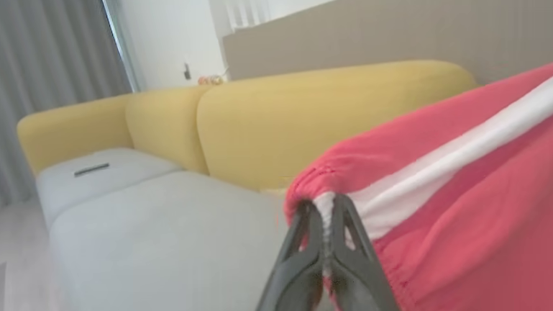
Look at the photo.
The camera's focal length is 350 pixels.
> Need to know how much deeper the surface at [87, 47] is than the surface at [105, 290]. [cm] Number only.
265.0
> Need to know how much deeper the surface at [286, 60] is than the surface at [183, 203]. [cm] Number only.
34.8
> Need to know how much deeper the surface at [75, 261] is than the surface at [541, 32]. [cm] Number only.
26.9
> Estimate the camera's range to the surface at [466, 81]. [cm] Number only.
74.0
